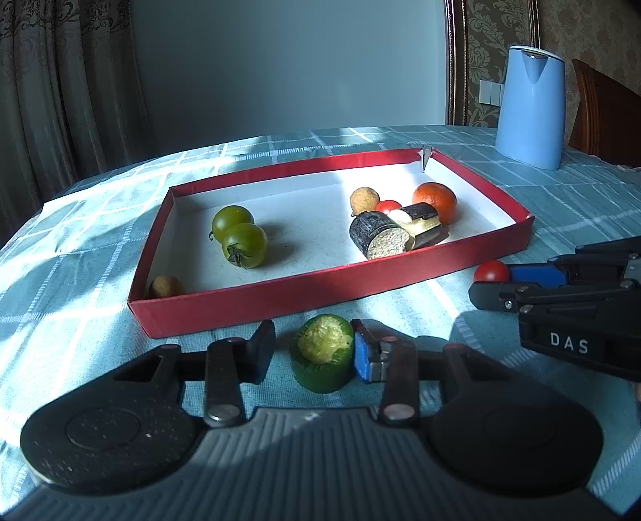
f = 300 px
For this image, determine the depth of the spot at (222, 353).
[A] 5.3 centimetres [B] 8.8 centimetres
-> [B]
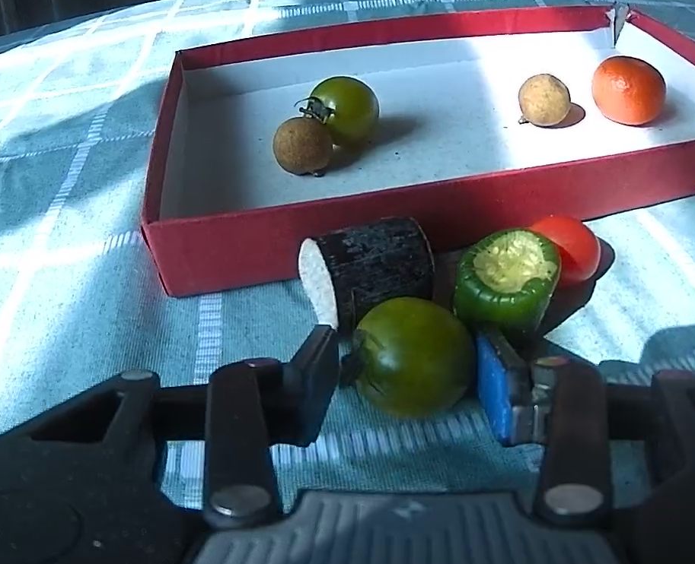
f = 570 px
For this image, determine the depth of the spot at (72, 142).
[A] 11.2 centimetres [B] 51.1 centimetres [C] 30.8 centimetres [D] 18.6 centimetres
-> [C]
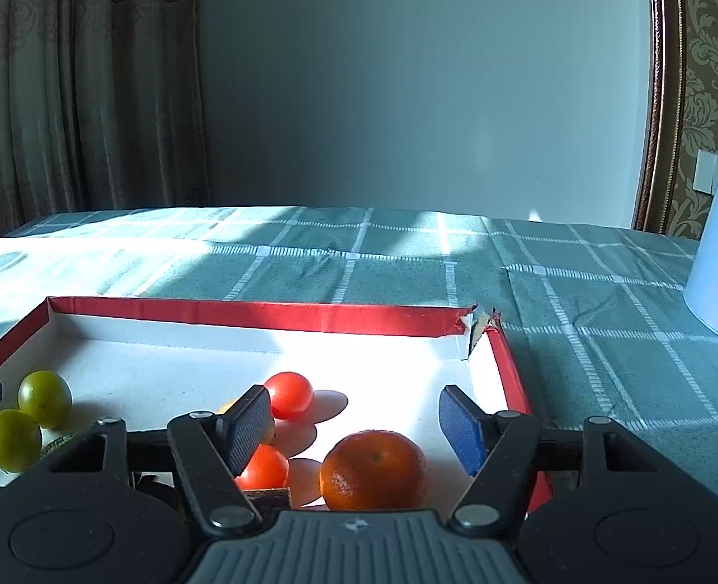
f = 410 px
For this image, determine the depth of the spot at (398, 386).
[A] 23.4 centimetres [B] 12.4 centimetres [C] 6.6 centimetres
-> [A]
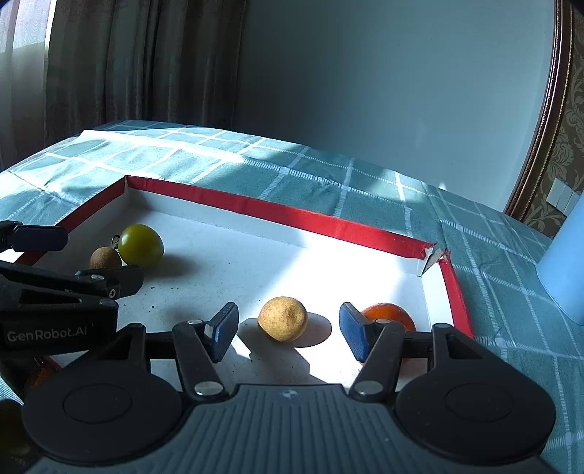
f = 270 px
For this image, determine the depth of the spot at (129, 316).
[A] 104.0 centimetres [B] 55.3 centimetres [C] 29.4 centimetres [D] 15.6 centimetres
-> [D]
